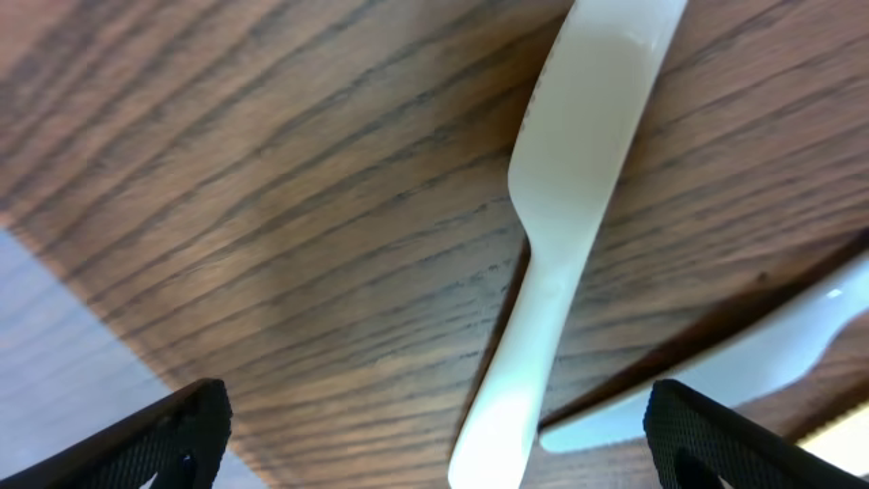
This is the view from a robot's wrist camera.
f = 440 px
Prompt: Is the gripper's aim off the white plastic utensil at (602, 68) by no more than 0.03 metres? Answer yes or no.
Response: No.

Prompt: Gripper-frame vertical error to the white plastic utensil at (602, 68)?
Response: 66 millimetres up.

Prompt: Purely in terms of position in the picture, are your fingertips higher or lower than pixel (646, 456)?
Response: Higher.

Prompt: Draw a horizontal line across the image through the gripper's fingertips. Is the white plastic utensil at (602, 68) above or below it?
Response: Above.

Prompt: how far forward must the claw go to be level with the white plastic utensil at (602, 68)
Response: 26 millimetres.

